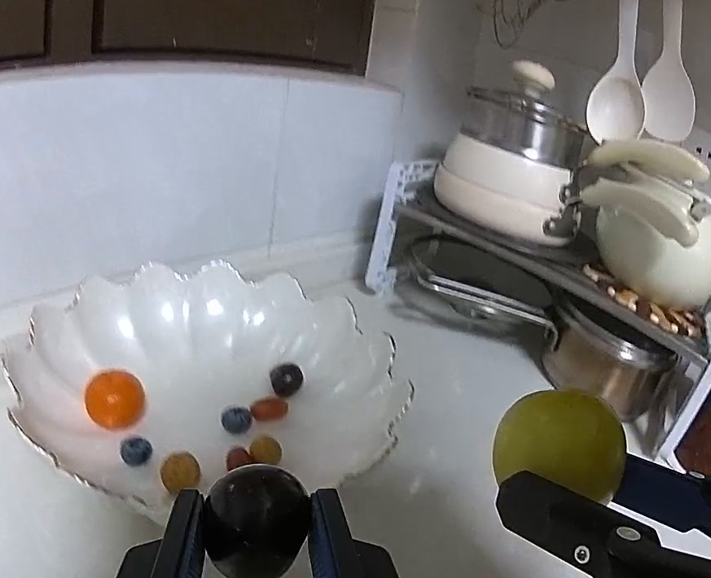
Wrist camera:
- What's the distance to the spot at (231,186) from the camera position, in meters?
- Roughly 0.48 meters.
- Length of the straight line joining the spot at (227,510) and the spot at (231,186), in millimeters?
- Around 416 millimeters.
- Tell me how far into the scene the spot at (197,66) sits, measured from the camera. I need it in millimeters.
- It's roughly 425 millimeters from the lens.
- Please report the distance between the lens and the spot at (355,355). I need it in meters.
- Its depth is about 0.41 meters.
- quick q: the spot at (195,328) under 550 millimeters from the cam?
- Yep.
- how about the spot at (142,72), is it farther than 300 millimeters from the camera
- Yep.
